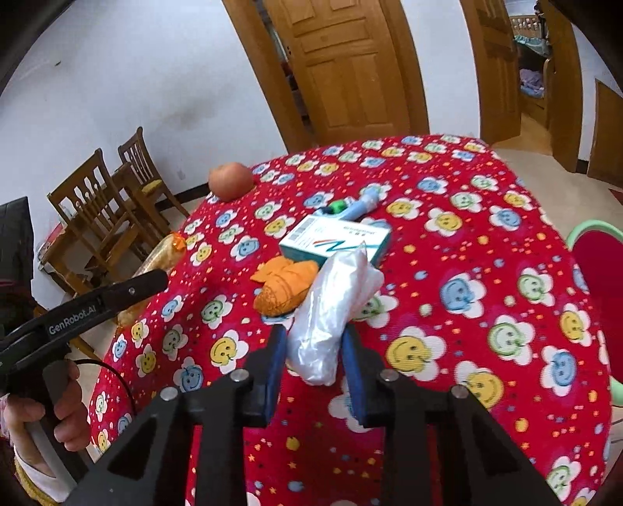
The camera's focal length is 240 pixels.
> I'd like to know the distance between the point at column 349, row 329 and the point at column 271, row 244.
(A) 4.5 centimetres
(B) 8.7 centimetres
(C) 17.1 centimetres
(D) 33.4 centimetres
(C) 17.1 centimetres
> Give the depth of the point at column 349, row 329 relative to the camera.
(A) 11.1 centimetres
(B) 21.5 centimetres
(A) 11.1 centimetres
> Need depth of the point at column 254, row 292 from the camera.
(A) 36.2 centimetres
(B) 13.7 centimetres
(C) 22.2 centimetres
(C) 22.2 centimetres
